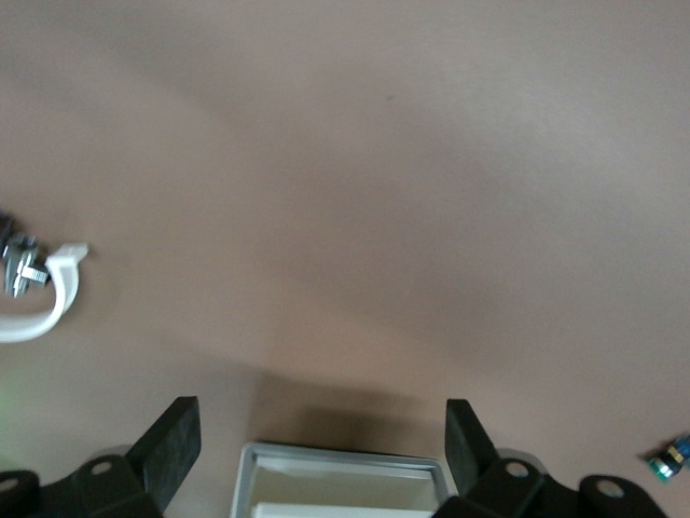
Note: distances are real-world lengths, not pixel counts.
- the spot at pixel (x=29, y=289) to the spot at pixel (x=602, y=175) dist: 55.3 centimetres.
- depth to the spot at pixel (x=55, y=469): 57.2 centimetres.
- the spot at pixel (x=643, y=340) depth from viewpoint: 49.0 centimetres.
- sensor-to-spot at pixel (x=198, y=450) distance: 16.7 centimetres.
